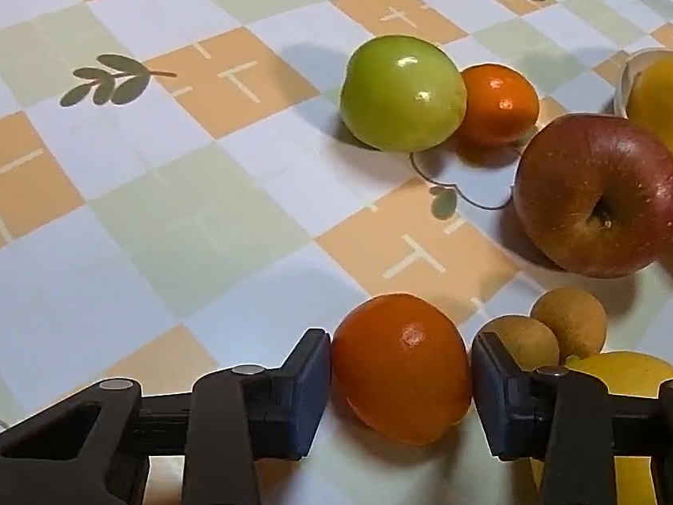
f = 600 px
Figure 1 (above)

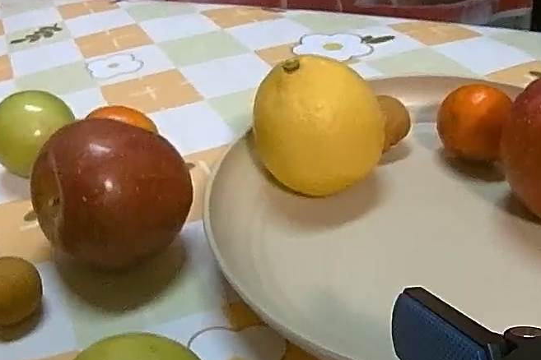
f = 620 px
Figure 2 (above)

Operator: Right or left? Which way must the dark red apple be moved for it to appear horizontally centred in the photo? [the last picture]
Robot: right
